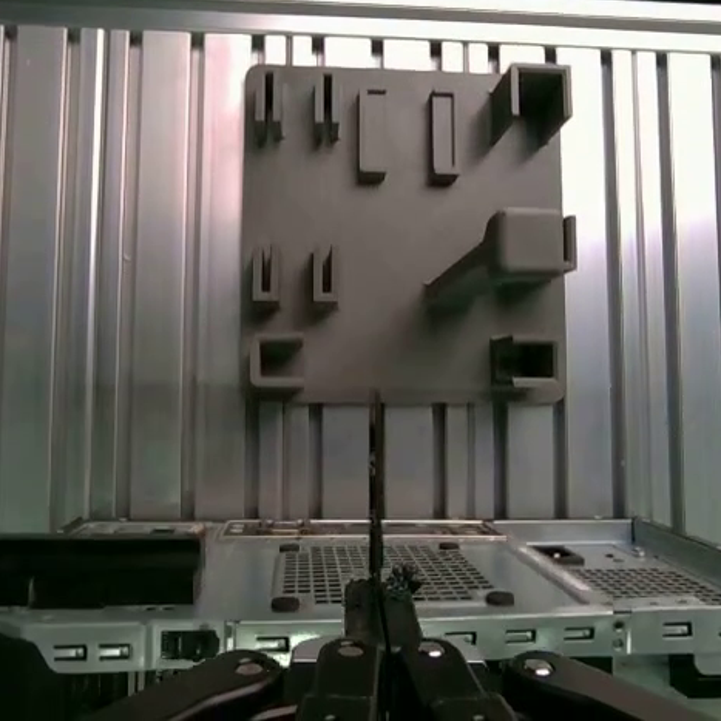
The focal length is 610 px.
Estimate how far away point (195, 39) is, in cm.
40.2
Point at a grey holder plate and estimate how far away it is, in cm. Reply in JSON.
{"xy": [408, 238], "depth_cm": 39.1}
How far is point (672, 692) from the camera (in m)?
0.234
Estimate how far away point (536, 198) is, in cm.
39.8
